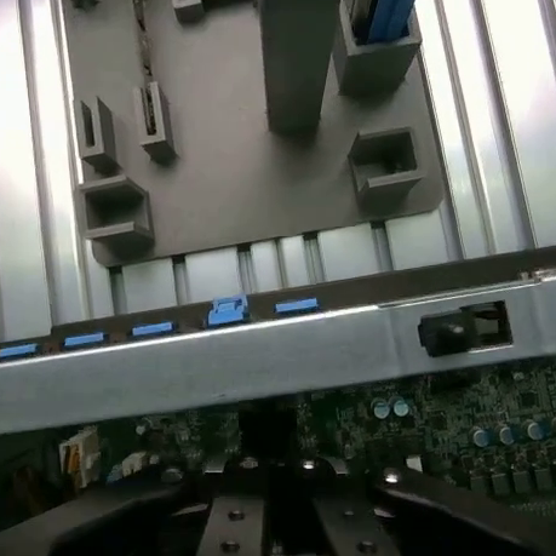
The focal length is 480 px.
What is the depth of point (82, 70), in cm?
30.7
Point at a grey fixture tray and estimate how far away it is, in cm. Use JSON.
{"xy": [242, 183], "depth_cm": 28.7}
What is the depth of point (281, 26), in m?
0.185
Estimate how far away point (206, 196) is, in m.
0.288
